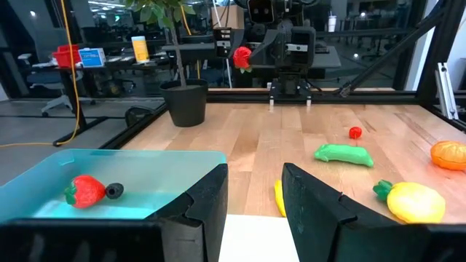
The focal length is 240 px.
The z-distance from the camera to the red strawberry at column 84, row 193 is 31.3 cm.
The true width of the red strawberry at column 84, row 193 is 4.2 cm.
